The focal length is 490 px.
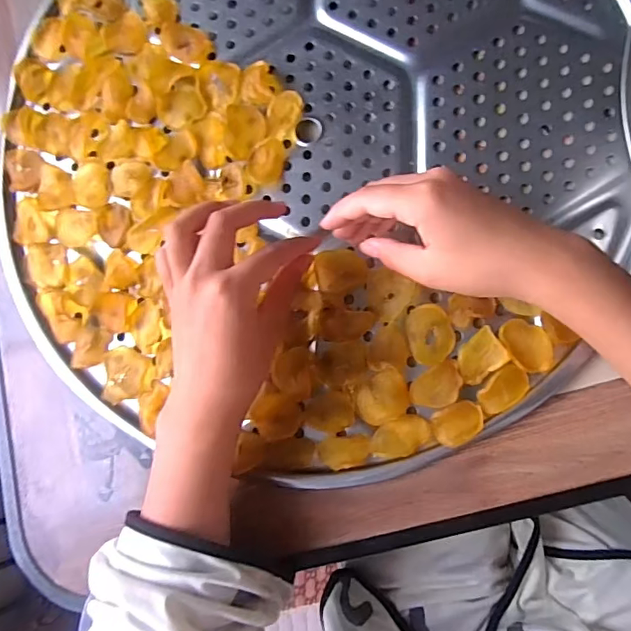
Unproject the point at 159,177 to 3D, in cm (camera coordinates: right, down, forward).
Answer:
(-11.3, -10.6, 40.9)

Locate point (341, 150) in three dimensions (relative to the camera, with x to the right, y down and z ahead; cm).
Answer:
(2.5, -12.6, 37.5)

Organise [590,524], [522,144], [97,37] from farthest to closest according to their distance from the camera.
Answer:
[97,37]
[590,524]
[522,144]

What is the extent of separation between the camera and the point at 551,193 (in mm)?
325

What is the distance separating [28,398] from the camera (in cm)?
43.2

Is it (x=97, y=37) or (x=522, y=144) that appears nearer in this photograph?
(x=522, y=144)

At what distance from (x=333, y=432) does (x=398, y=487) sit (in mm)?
58

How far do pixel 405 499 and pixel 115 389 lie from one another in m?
0.230

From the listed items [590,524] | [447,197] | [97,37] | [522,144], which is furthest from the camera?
[97,37]

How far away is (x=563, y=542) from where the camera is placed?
377mm

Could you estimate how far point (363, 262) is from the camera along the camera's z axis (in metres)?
0.352

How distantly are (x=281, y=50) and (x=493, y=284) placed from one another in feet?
0.877

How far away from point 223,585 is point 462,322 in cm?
22.2

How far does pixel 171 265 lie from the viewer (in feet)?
1.038

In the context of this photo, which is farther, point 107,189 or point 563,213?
point 107,189

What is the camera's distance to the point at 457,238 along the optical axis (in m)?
0.253

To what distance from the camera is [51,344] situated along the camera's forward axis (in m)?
0.426

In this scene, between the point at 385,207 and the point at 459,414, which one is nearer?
the point at 385,207

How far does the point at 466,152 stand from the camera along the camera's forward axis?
0.348 metres

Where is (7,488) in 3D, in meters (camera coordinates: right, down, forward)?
(-0.224, 0.132, 0.420)

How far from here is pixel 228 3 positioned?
1.362 ft

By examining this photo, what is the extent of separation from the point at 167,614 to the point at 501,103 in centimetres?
39.9

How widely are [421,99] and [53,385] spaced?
36.0 cm
